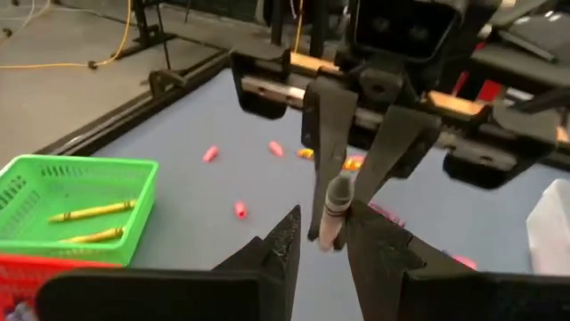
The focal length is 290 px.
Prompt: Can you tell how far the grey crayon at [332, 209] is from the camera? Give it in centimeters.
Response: Maybe 10.3 centimeters.

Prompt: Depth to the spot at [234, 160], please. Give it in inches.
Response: Roughly 16.8 inches.

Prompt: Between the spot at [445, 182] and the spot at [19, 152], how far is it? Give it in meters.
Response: ~2.049 meters

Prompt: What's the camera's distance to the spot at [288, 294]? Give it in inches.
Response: It's 2.4 inches away.

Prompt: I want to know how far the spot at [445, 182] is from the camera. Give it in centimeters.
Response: About 43.4 centimeters.

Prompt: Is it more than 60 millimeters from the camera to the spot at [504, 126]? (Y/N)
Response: Y

